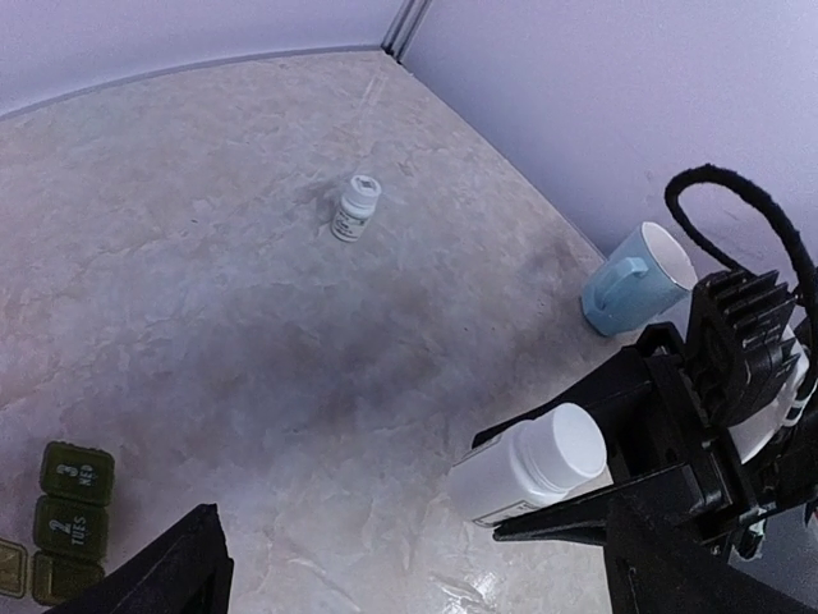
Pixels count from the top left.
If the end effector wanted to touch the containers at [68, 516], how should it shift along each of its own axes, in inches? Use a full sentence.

Reaching the containers means the fingers travel 7 inches to the left, 3 inches down and 2 inches forward.

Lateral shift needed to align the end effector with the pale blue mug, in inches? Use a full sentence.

Relative to the jaws, the side-to-side position of the pale blue mug is 8 inches to the right.

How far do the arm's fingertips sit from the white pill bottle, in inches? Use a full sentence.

From the fingertips, the distance to the white pill bottle comes to 2 inches.

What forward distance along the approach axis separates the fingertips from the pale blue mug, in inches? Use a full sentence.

Depth-wise, along the approach, the pale blue mug lies in front of the fingers by 11 inches.

